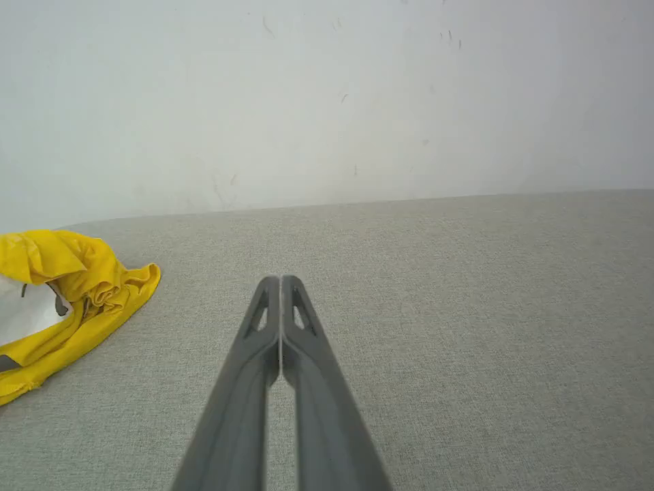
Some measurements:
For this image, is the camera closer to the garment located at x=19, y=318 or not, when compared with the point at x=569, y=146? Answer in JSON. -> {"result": true}
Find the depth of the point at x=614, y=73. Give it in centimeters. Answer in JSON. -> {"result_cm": 57.4}
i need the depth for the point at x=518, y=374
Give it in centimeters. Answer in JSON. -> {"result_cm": 25.4}
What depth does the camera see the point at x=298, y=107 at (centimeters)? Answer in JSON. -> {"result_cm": 53.9}
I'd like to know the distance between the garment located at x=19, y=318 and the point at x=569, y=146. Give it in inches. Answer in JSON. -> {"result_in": 32.6}
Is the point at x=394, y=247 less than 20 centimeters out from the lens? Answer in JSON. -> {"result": false}
